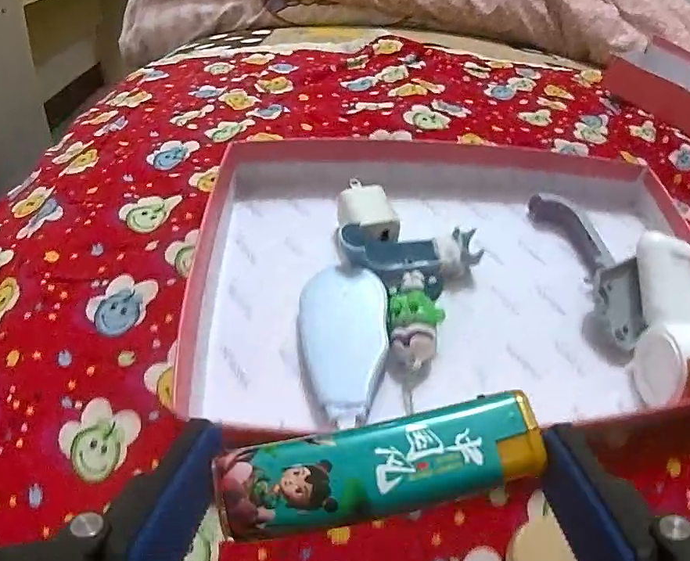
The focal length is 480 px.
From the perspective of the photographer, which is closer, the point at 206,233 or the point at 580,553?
the point at 580,553

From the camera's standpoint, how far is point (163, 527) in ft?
0.259

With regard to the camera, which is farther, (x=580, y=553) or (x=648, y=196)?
(x=648, y=196)

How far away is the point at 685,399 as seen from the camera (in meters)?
0.172

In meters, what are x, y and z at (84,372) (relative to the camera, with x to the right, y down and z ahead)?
(-0.128, 0.043, 0.206)

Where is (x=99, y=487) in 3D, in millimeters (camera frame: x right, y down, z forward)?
(-106, 86, 171)

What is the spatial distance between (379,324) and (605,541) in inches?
5.77

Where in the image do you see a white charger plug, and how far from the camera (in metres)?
(367, 211), 0.242 metres

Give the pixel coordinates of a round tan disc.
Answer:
(543, 555)

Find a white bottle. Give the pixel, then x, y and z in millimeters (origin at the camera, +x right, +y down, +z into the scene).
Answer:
(672, 270), at (171, -7, 209)

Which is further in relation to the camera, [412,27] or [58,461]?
[412,27]

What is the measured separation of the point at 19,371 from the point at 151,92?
0.356 metres

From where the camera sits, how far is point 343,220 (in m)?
0.252

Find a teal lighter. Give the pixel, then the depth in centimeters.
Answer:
(379, 465), 10.4 centimeters

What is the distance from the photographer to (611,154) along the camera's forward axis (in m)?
0.359

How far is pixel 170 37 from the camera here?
718 mm

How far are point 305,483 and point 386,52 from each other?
1.697 ft

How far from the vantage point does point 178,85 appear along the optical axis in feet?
1.534

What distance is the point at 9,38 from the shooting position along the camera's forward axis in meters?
0.926

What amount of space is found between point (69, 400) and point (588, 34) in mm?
856

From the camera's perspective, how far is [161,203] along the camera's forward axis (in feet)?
0.947

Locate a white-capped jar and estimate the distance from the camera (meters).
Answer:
(684, 364), 0.171 meters

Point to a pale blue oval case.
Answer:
(339, 340)
